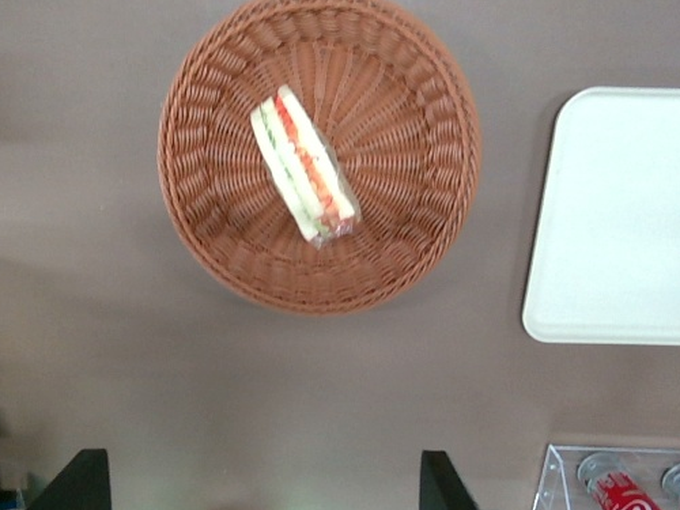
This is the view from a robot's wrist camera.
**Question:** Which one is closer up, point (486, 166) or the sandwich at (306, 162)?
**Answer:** The sandwich at (306, 162).

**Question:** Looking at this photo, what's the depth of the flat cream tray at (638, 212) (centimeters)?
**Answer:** 56.4 cm.

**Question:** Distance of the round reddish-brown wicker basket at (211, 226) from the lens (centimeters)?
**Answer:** 52.3 cm.

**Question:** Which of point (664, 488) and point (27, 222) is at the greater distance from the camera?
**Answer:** Point (664, 488).

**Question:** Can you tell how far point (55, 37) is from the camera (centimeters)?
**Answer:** 49.6 cm.

